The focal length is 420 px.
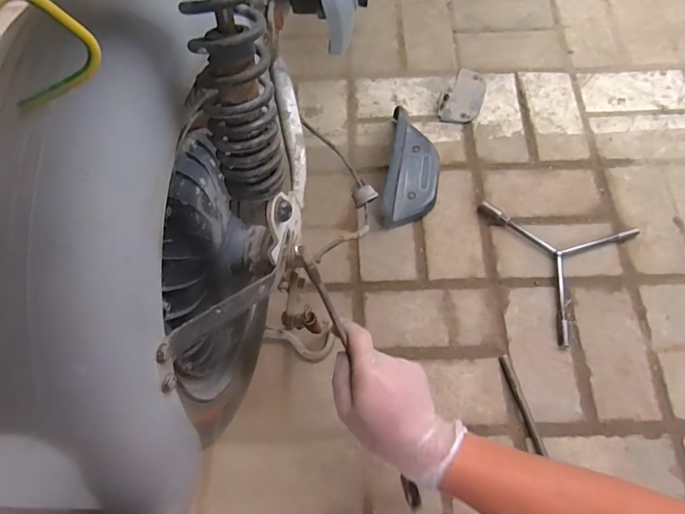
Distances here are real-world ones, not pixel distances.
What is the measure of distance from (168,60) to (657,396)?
26.19 inches

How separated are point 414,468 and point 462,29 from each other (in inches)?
29.83

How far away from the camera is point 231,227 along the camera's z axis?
1.238 feet

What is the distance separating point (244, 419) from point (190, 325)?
329mm

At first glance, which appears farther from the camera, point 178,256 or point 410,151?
point 410,151

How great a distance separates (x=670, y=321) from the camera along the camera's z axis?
1.898 feet

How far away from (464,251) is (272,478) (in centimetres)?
41.0

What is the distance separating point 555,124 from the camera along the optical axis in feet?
2.282

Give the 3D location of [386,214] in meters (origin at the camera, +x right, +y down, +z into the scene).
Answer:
(0.064, -0.062, 0.615)

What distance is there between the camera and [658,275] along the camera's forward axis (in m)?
0.596

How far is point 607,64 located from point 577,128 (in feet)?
0.517

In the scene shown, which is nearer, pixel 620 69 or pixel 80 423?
pixel 80 423

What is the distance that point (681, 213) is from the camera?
25.08 inches

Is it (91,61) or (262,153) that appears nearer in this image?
(91,61)

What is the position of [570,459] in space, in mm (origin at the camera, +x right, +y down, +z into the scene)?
(283, 251, 522)

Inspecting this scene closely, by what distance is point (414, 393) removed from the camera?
0.372 m

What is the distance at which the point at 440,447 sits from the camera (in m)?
0.343

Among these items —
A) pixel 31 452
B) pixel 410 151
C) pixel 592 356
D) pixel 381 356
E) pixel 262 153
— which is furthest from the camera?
pixel 410 151

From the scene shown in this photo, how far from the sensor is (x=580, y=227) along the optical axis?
2.087ft

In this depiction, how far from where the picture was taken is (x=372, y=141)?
2.290ft

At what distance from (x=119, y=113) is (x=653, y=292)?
681 mm

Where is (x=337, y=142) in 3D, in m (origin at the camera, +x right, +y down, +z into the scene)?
(-0.008, -0.190, 0.699)

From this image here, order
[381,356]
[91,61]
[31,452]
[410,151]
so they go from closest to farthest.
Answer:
[91,61] < [31,452] < [381,356] < [410,151]
